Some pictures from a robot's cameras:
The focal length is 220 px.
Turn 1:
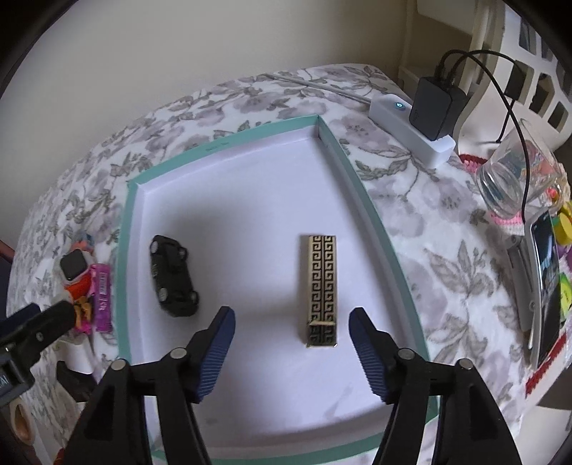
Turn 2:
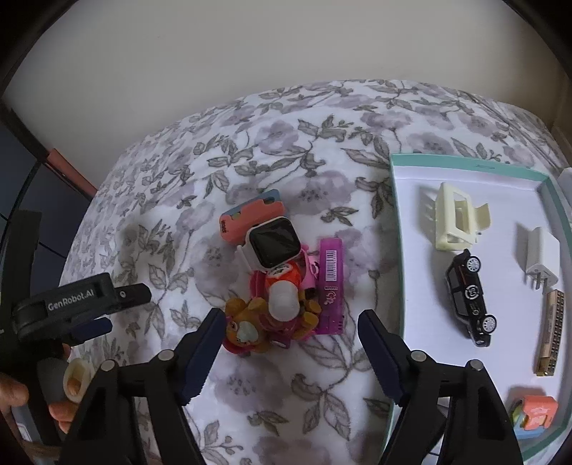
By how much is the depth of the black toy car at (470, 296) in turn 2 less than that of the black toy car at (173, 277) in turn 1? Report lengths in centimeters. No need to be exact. 5 centimeters
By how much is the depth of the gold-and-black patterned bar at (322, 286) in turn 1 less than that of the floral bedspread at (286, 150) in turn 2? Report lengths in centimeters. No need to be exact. 12 centimeters
